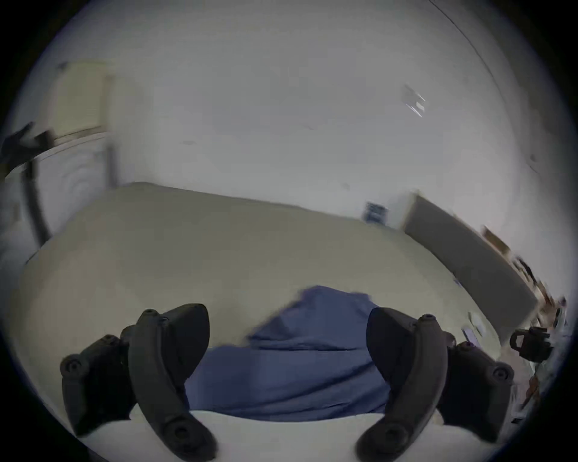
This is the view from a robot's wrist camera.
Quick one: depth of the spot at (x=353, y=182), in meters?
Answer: 1.009
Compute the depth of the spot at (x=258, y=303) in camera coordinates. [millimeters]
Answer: 382
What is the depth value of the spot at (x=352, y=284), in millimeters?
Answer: 521
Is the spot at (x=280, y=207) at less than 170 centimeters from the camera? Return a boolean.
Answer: True
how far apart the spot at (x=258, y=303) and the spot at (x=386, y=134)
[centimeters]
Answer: 115.1
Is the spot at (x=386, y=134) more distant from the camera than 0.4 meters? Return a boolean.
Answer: True
